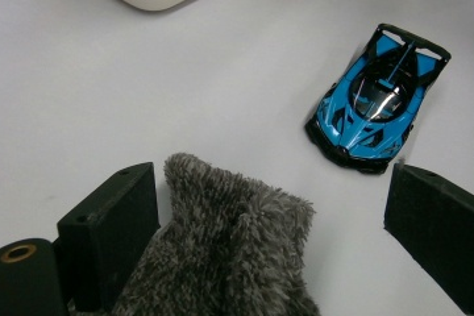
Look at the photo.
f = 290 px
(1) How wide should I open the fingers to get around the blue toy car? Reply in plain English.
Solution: roughly 6.3 cm
